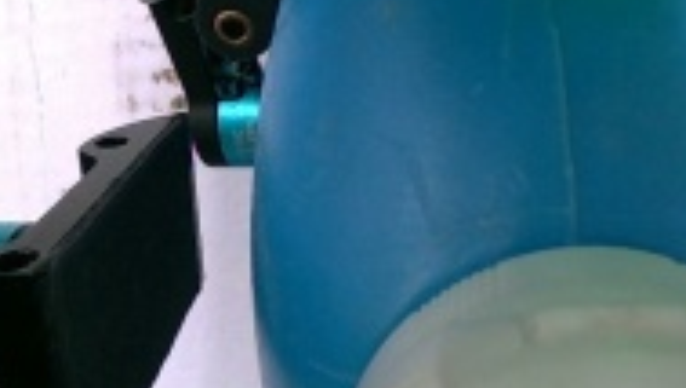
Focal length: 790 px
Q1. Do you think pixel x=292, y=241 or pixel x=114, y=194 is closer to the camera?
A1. pixel x=292, y=241

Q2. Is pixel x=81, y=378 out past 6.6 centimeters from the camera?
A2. yes

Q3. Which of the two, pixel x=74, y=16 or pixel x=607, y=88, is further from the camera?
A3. pixel x=74, y=16

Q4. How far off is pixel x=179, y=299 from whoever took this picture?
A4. approx. 12.0 centimeters

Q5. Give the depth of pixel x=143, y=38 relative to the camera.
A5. approx. 31.4 centimeters

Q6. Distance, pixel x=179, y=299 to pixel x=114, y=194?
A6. approx. 3.3 centimeters

